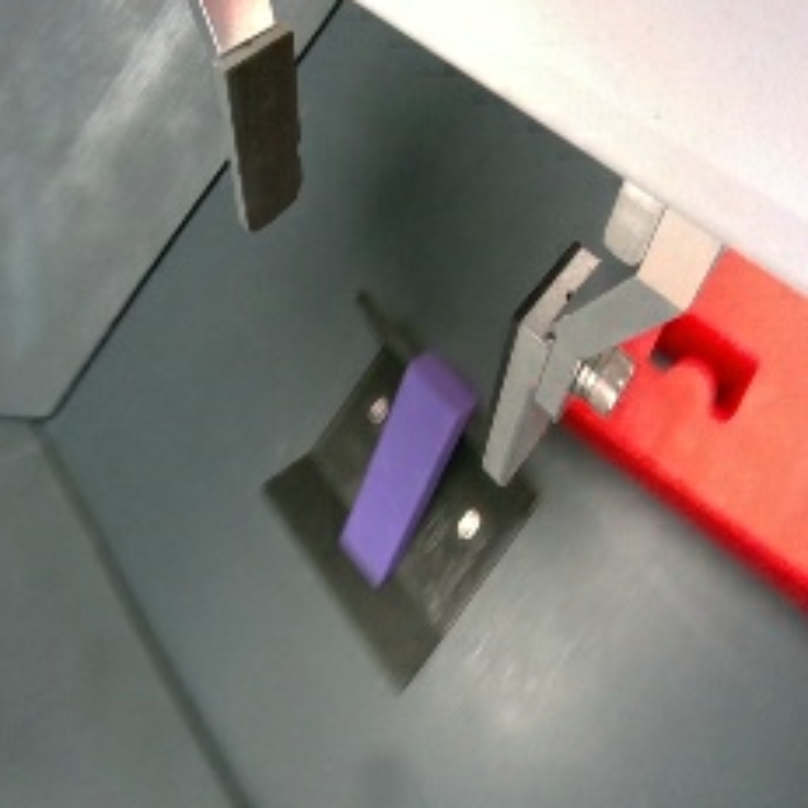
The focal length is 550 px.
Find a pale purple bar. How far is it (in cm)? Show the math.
Pixel: (431, 410)
Edges: (376, 457), (432, 485)
Size in the image = √((432 - 376)² + (485 - 457)²) = 63 px
Physical size ≈ 3.3 cm
Distance from the camera = focal length × physical size / size in the image = 550 × 3.3 / 63 = 28.8 cm
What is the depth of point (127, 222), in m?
0.400
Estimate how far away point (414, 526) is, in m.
0.302
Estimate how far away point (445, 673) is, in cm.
32.0
